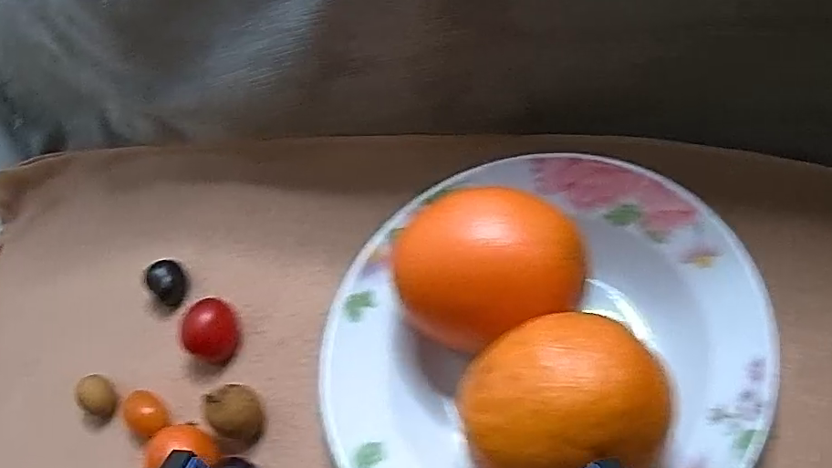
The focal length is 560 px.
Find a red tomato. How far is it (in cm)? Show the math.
Location: (211, 324)
Edge pixels: (199, 357), (224, 301)
Size in pixels = √((224 − 199)² + (357 − 301)²) = 61 px
Physical size ≈ 3.2 cm
Depth = focal length × physical size ÷ size in pixels = 560 × 3.2 ÷ 61 = 29.4 cm
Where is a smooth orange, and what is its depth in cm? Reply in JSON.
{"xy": [566, 393], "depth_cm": 15.1}
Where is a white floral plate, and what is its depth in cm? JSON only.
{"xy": [667, 270], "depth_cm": 21.2}
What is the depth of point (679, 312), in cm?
20.6
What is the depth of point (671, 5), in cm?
16.9
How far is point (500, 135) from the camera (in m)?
0.265
